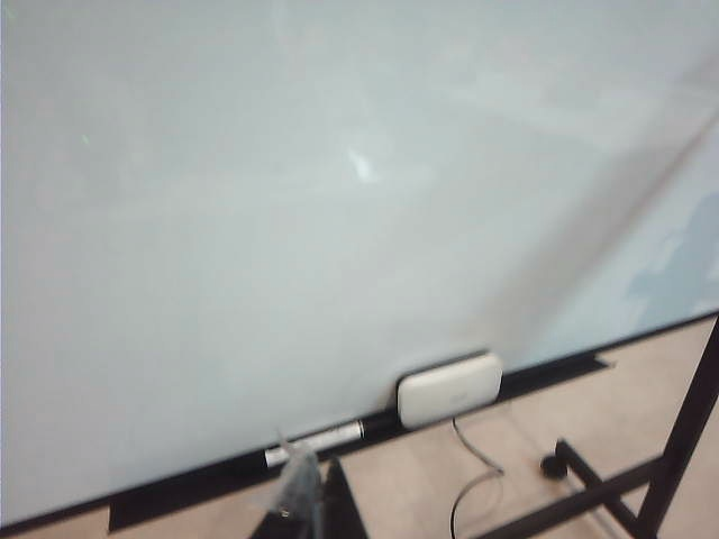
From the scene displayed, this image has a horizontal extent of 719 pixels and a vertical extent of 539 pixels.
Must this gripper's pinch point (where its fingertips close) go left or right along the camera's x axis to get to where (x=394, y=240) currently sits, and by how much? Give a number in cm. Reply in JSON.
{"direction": "right", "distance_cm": 3.3}

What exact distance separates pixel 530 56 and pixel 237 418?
43.3cm

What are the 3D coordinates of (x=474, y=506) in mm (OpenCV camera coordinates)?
(255, 573, 1242)

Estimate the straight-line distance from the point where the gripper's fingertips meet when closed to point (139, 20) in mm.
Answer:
333

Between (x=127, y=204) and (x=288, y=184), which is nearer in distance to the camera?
(x=127, y=204)

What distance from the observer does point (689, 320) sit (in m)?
0.74

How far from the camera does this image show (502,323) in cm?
59.2

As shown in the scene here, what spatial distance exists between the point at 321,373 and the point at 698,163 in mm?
494

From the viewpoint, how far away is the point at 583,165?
52.8cm

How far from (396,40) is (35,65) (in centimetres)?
24.5

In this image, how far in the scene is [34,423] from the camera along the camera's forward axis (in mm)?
428

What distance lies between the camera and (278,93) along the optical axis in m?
0.38

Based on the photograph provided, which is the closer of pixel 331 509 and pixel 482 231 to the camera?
pixel 331 509

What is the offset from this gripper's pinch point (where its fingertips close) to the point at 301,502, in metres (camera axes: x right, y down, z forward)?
(-0.002, -0.001, -0.012)

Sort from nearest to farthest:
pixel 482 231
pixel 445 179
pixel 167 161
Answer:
pixel 167 161 < pixel 445 179 < pixel 482 231

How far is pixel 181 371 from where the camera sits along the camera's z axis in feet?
1.50

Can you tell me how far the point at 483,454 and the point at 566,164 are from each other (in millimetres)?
1054

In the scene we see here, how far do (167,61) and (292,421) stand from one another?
361mm

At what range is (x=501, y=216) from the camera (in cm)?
51.7

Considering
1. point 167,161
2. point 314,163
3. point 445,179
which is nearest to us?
point 167,161

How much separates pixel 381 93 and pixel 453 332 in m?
0.28

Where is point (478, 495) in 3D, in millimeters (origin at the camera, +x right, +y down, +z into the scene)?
(269, 559, 1270)

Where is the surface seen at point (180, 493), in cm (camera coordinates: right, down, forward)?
(-18.4, 21.7, 49.9)

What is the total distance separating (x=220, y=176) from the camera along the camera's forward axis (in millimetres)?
391

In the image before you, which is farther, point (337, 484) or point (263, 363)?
point (263, 363)

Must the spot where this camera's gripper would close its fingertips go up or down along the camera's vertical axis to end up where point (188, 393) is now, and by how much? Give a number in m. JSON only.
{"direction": "down", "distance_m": 0.076}

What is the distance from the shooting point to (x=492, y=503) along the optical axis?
125.1 centimetres
